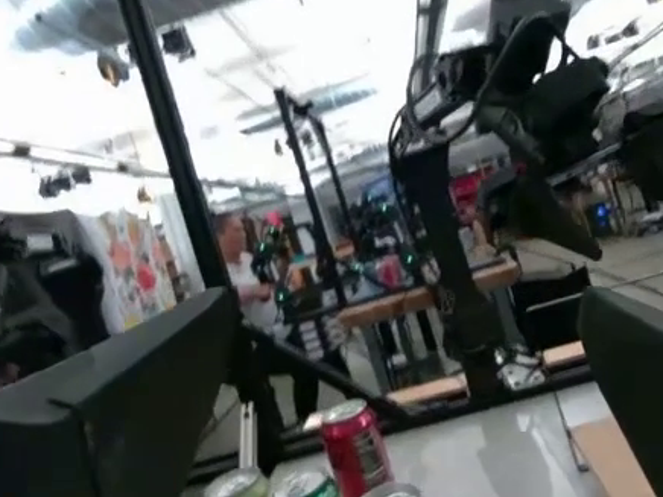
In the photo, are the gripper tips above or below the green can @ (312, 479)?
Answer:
The gripper tips appear above the green can @ (312, 479) in the photo.
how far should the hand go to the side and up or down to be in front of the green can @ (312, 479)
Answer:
57mm to the left and 292mm down should do it.
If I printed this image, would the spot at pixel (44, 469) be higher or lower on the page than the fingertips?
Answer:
The spot at pixel (44, 469) is lower in the image.
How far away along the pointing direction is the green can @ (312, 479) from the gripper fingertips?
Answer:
The green can @ (312, 479) is 223mm ahead.
